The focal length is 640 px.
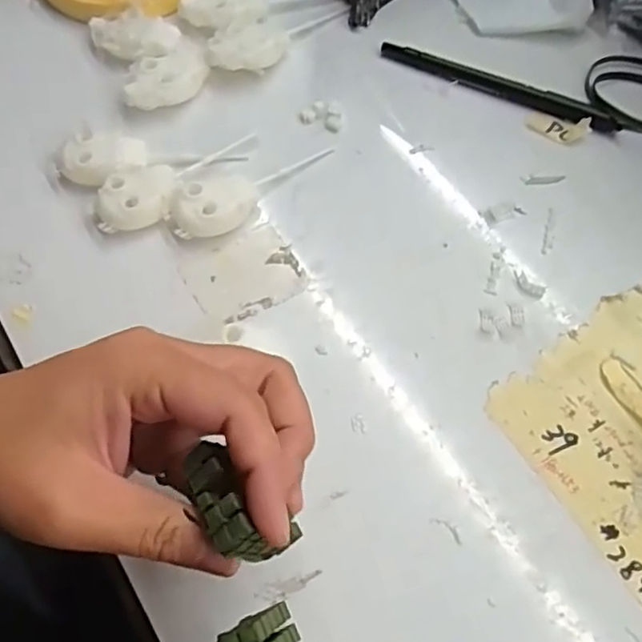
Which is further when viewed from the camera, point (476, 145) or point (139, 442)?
point (476, 145)

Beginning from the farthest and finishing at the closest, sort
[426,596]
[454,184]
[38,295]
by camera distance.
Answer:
[454,184] > [38,295] > [426,596]

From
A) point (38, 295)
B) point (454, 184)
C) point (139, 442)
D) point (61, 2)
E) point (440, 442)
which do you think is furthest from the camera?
point (61, 2)

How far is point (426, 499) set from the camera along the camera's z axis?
27.5cm

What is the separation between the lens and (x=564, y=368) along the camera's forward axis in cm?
30.3

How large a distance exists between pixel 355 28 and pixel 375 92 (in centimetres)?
5.4

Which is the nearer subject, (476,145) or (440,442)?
(440,442)

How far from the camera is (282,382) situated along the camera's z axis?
22.0 centimetres

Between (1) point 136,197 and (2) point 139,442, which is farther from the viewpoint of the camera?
(1) point 136,197

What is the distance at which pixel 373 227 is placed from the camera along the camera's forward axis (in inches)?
13.28

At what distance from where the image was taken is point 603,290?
0.322 metres

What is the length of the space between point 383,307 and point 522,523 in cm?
11.6

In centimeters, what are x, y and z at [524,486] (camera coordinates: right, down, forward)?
(8.9, 7.2, 27.9)

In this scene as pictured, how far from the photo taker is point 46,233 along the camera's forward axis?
0.328m

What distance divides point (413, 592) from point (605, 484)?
9.7 cm

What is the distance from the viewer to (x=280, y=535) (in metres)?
0.189

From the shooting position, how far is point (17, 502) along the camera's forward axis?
0.188 metres

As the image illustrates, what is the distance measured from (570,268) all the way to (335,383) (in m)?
0.137

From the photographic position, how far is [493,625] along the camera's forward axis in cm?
25.3

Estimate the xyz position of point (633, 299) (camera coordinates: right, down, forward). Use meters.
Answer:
(0.157, -0.011, 0.321)

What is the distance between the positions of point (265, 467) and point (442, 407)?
125mm

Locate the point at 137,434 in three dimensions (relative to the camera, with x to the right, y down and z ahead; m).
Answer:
(-0.066, 0.041, 0.229)

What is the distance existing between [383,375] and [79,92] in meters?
0.244
